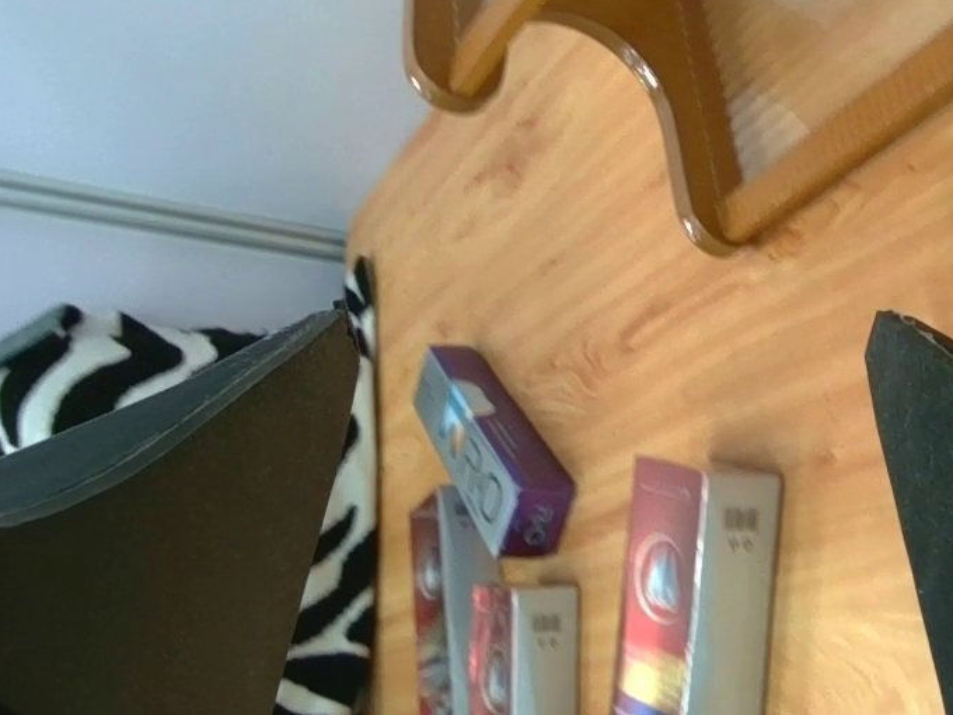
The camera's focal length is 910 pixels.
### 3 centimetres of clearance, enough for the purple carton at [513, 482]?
no

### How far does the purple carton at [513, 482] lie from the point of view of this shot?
It's 51.8 centimetres away.

